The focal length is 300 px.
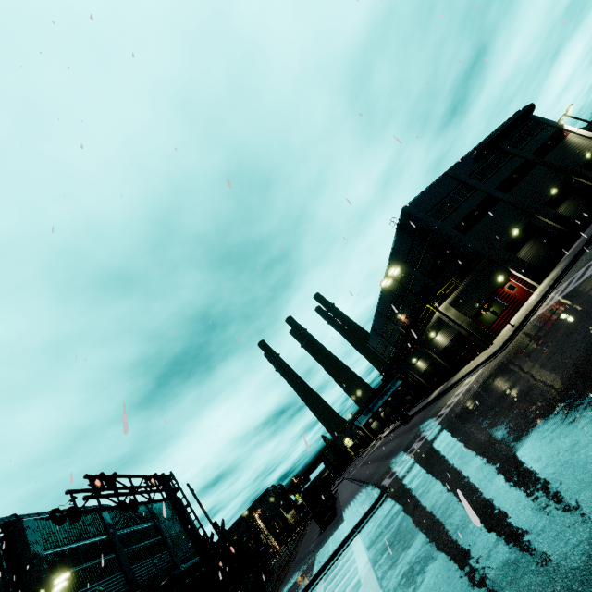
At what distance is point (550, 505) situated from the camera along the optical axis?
4.64 metres

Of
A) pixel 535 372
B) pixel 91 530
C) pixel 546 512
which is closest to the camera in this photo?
pixel 546 512

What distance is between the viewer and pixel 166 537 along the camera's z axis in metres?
32.7

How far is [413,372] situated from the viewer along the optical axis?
1554 inches

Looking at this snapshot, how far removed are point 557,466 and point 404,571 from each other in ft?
15.2

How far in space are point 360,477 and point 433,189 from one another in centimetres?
3709

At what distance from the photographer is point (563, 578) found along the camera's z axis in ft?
11.6

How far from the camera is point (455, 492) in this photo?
8.23 m

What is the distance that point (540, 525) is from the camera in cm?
450

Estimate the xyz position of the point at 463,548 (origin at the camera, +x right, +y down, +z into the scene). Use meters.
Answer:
(3.28, 4.94, 5.79)

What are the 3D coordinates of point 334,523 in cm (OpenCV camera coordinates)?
(361, 2137, 2786)

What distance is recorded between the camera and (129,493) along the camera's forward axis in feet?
44.2

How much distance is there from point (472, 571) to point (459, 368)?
29.1 m

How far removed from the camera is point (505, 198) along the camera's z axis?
3228cm

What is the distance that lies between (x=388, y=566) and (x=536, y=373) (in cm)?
768

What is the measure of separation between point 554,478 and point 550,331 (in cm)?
1007

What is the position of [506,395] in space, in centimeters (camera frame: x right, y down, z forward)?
(789, 373, 1109)

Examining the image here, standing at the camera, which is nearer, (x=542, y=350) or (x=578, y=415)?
(x=578, y=415)

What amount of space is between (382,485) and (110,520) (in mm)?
25762

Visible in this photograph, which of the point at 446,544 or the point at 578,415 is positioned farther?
the point at 446,544

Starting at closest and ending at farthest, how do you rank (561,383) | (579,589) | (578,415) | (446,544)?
(579,589) → (578,415) → (446,544) → (561,383)

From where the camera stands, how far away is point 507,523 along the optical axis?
5.24m

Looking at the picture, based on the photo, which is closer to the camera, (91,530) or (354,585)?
(354,585)
